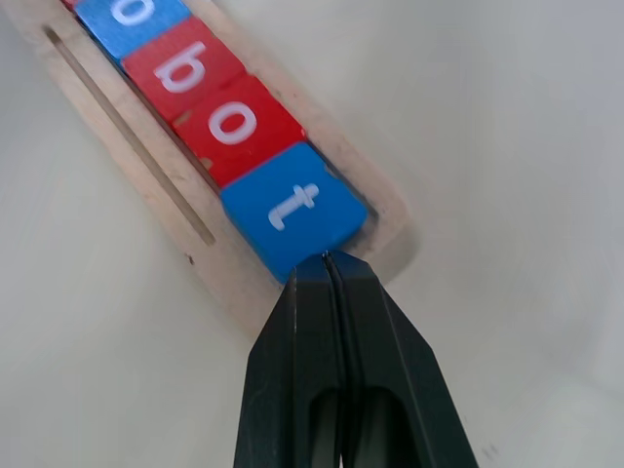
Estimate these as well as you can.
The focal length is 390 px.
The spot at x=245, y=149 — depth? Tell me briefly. About 120 mm from the camera.
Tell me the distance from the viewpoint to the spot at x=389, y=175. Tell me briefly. Roughly 122 mm.
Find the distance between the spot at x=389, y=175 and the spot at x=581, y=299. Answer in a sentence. I get 68 mm.
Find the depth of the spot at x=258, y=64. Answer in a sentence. I'd estimate 134 mm.
